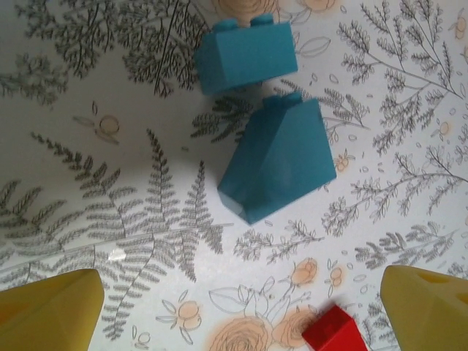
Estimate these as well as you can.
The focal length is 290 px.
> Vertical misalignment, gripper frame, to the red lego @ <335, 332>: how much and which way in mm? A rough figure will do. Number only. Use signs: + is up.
-92
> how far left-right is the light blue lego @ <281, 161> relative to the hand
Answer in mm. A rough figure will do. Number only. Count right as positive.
17
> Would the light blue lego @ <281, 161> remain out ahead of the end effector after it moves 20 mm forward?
Yep.
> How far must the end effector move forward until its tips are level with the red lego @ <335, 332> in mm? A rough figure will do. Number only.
46
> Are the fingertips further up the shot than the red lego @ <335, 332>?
Yep.
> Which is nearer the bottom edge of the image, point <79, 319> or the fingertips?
Point <79, 319>.
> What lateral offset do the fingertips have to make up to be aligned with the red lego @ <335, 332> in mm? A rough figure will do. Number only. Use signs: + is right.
59
